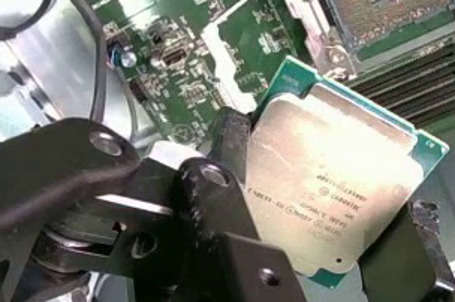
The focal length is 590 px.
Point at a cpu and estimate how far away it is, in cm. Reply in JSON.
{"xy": [331, 183], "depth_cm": 14.4}
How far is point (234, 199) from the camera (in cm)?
11.1
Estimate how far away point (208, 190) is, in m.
0.110
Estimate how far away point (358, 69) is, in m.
0.310
